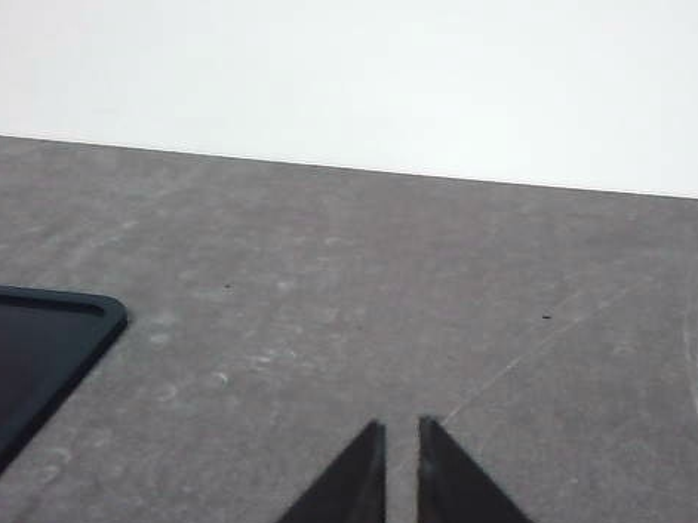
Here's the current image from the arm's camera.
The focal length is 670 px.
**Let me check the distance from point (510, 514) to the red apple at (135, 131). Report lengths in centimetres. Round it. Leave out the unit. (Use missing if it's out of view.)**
missing

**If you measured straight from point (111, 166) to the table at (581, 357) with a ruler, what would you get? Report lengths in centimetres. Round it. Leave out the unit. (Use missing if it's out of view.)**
50

